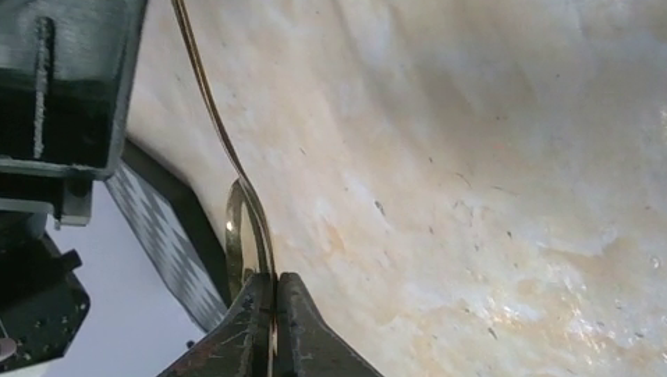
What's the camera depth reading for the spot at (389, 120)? 17.9 cm.
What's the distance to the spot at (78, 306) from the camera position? 30.6 cm.
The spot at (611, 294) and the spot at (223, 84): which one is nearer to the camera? The spot at (611, 294).
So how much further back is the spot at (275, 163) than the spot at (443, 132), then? 11.5 cm.
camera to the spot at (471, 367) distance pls 23.4 cm.
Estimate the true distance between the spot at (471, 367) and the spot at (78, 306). 20.0 cm.
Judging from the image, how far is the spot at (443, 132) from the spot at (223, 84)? 13.7 cm.
